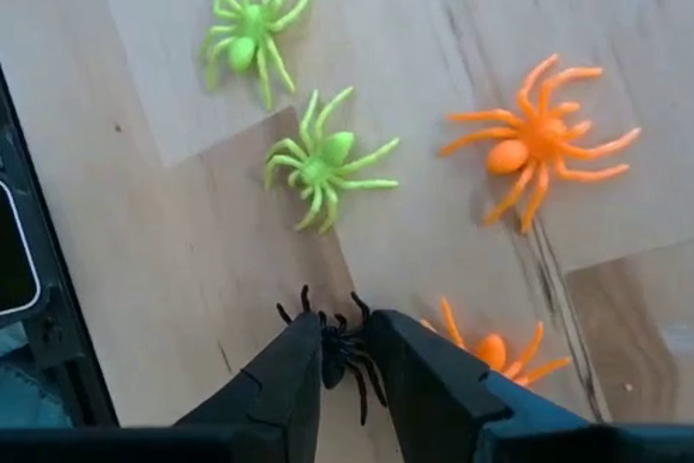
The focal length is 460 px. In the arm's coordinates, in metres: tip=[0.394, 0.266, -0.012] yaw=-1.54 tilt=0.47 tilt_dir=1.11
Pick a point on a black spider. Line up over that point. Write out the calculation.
Black spider: pixel (340, 353)
Going straight down, the gripper lands at: (359, 330)
Error right in the picture ≈ -0.004 m
Error up in the picture ≈ -0.006 m
Picture right, in the arm's axes = (cos(yaw), sin(yaw)) = (cos(-1.54), sin(-1.54)) = (0.031, -1.000)
Picture up, in the arm's axes = (-sin(yaw), cos(yaw)) = (1.000, 0.031)
Move = error right × picture right + error up × picture up = -0.004 × (0.031, -1.000) + (-0.006) × (1.000, 0.031) = (-0.006, 0.004) m
New position = tip + move = (0.394, 0.266) + (-0.006, 0.004) = (0.388, 0.270) m
Length of the move = √((-0.006)² + 0.004²) = 0.007 m
Lined up to begin with (within 0.02 m)? 0.007 < 0.02, so yes
